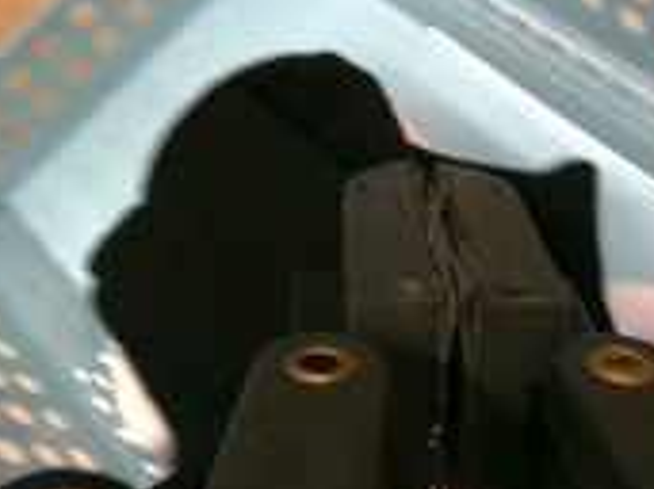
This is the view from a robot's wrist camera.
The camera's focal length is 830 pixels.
Input: I want to know how far the spot at x=5, y=215 is from the camera. Give it in meters. Answer in JSON.
Output: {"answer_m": 0.29}
Input: I want to know how far the spot at x=154, y=63 is from the camera. Give it in meters. Answer in JSON.
Output: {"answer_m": 0.29}
Input: I want to know how far the spot at x=124, y=170 is from the camera. Give it in meters. Answer in JSON.
Output: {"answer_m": 0.28}
Input: I want to know how far the spot at x=487, y=395 is from the camera. Give it in meters. Answer in JSON.
Output: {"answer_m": 0.08}
Input: I want to know how far the spot at x=269, y=406 is from the camera. Give it in meters. Answer in JSON.
Output: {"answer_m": 0.07}
Input: I want to know how far the spot at x=395, y=55 is from the camera. Give it in meters. Answer in JSON.
Output: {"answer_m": 0.27}
Input: what is distance between the spot at x=395, y=55 and the spot at x=124, y=170
Give it in meters. Answer in JSON.
Output: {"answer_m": 0.10}
